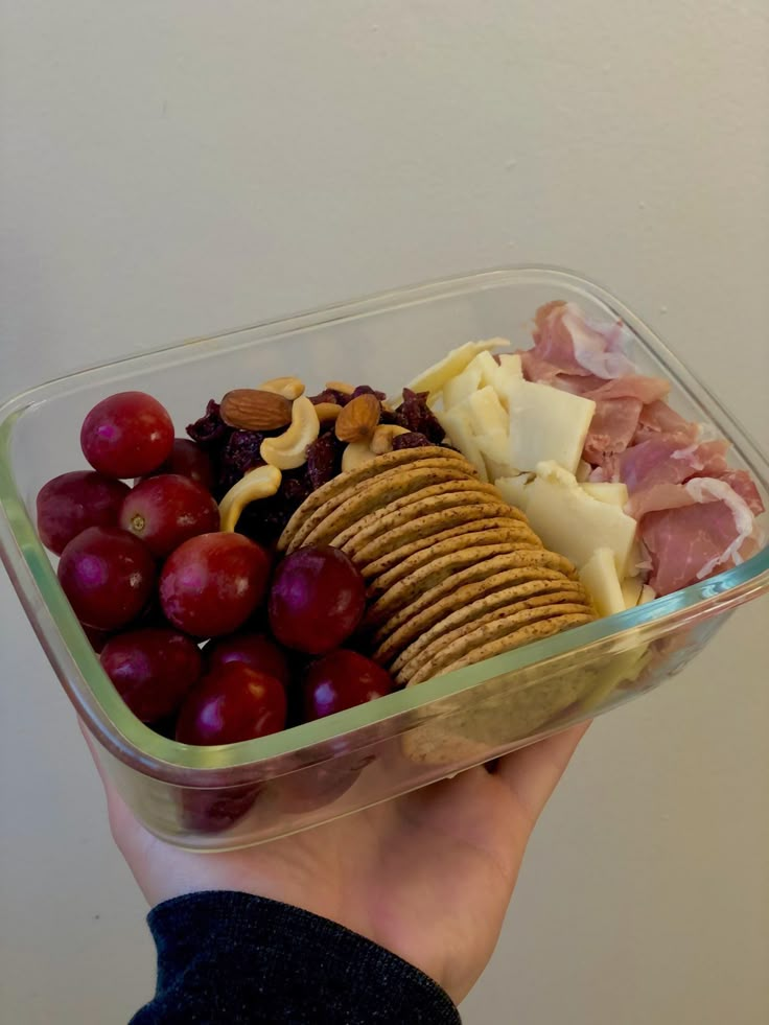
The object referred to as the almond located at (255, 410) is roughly 2 centimeters long.
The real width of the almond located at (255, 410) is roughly 1 centimeter.
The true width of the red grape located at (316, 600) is 2 centimeters.
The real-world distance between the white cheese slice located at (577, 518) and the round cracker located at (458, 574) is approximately 5 centimeters.
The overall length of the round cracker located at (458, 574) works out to 5 centimeters.
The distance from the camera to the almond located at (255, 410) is 39 centimeters.
